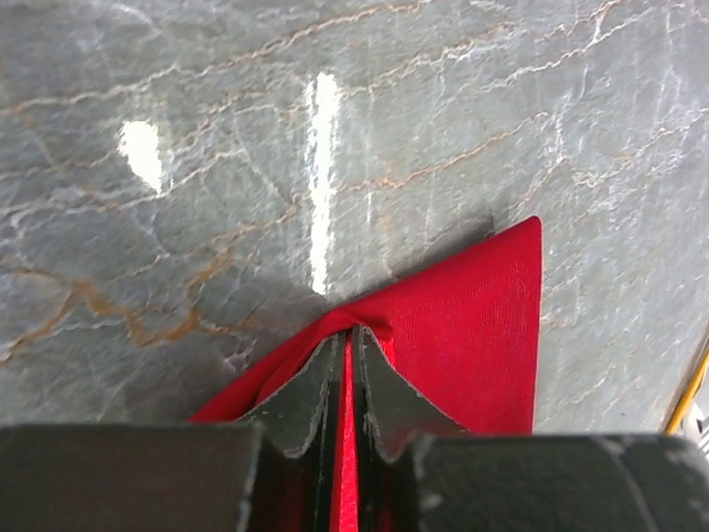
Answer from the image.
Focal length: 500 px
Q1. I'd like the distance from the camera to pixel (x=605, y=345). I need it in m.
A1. Around 0.30 m

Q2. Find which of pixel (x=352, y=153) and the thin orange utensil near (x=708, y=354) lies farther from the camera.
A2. The thin orange utensil near (x=708, y=354)

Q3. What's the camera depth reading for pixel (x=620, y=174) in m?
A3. Around 0.23 m

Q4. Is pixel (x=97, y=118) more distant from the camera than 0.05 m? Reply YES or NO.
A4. YES

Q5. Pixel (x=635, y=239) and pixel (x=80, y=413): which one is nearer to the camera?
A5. Pixel (x=80, y=413)

